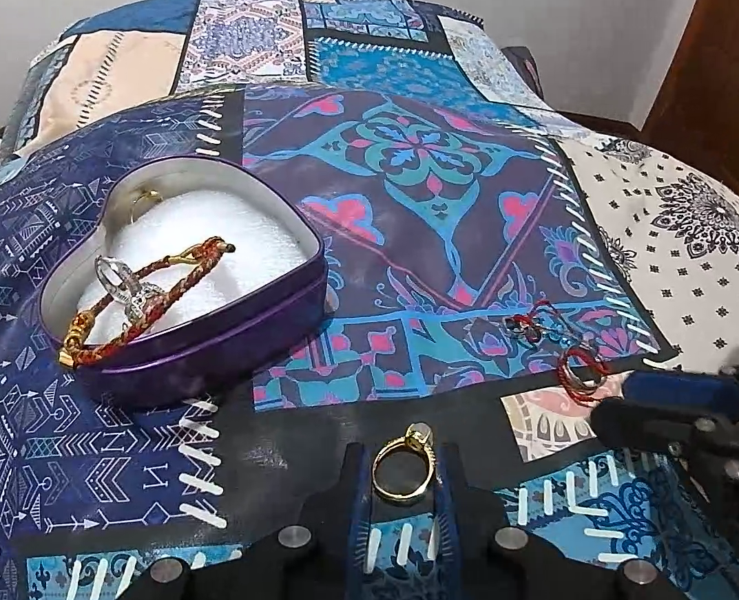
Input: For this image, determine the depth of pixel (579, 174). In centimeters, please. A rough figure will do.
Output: About 24cm.
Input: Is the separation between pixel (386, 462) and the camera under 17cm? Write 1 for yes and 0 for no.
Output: 1
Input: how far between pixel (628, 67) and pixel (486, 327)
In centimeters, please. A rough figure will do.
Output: About 213cm.
